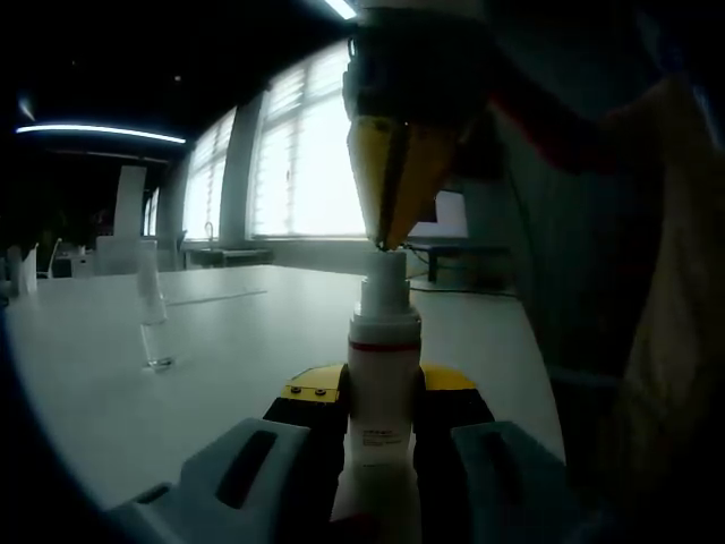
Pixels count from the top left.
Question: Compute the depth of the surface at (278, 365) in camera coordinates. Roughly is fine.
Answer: 8 in

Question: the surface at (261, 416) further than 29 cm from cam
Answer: Nope

